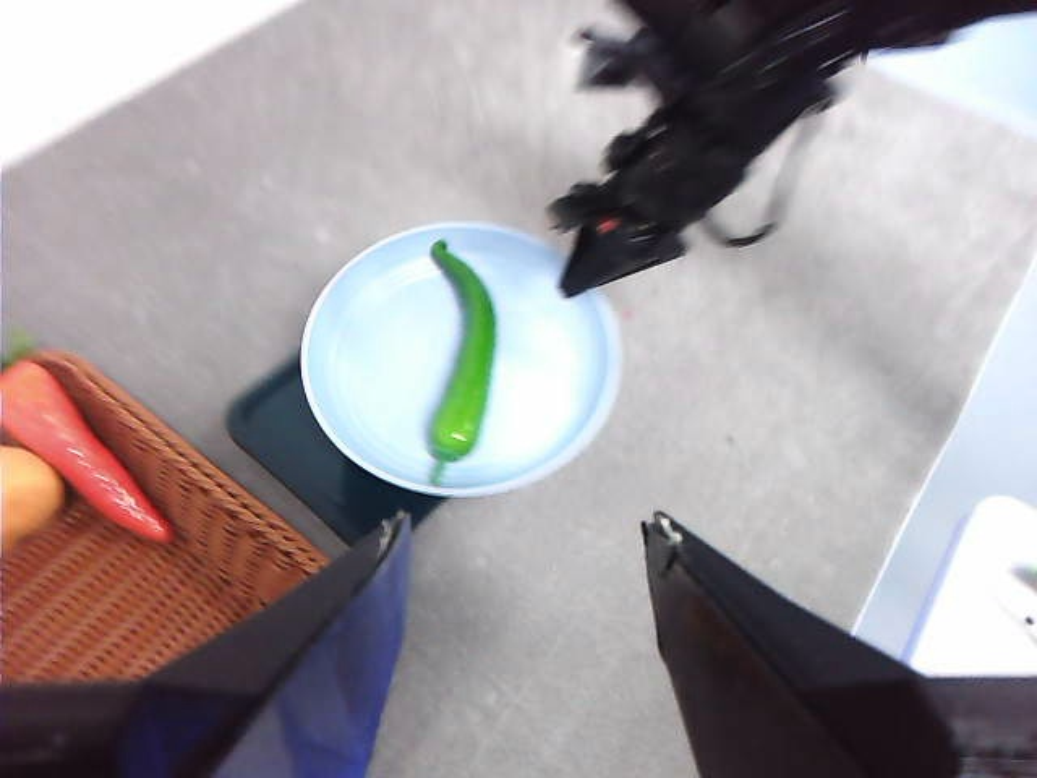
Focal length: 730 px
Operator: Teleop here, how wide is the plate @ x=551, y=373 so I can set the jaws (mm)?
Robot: 183 millimeters.
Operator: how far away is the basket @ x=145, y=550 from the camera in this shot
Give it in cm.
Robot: 46.0 centimeters.
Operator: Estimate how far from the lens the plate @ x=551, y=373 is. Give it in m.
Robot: 0.461 meters.
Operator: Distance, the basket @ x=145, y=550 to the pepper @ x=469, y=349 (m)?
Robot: 0.238 meters.
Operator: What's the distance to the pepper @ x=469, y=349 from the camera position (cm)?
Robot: 44.8 centimeters.
